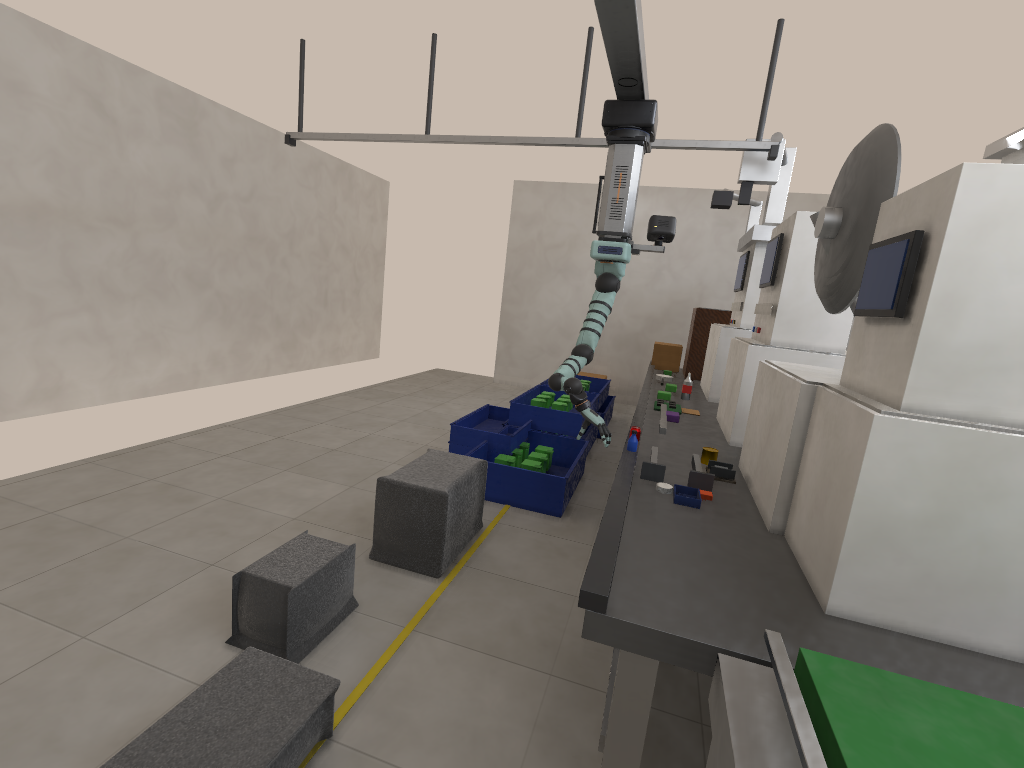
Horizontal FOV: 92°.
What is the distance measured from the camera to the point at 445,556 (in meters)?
2.755

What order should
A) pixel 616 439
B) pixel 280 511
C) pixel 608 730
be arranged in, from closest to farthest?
pixel 608 730, pixel 280 511, pixel 616 439

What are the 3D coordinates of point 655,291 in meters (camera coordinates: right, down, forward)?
(2.174, -1.401, 7.504)

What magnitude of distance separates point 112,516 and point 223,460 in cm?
101.6

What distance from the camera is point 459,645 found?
7.164ft

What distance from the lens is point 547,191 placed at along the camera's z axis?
7.765 m

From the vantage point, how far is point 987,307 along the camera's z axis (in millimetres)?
1161

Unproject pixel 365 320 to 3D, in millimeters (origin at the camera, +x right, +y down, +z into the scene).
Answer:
(-2696, -1168, 9114)

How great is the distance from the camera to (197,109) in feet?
17.832

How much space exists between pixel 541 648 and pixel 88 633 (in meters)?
1.878

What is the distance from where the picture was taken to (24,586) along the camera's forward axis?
225.3cm

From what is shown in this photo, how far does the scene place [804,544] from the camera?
1551 millimetres

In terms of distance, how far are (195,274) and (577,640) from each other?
5779 mm

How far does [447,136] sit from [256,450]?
9.748 ft

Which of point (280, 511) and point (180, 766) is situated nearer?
point (180, 766)

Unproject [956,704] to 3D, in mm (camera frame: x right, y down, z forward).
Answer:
(828, 597, 923)

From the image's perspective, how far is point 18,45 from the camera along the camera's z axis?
394.5 centimetres

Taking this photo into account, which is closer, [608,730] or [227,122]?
[608,730]

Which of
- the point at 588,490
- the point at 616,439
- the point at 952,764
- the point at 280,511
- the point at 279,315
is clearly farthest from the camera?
the point at 279,315

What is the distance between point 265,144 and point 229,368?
291.9 centimetres

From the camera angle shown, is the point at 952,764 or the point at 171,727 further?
the point at 171,727

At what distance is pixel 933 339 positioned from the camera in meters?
1.201

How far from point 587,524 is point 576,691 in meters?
1.547
